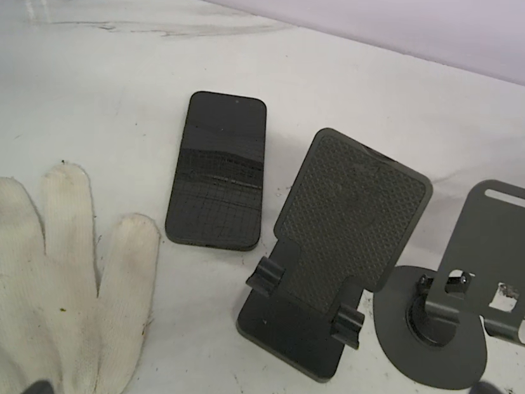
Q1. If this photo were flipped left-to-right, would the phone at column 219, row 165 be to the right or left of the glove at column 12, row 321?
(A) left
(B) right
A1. A

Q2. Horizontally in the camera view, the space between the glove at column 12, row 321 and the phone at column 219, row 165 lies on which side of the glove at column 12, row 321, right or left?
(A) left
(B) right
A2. B

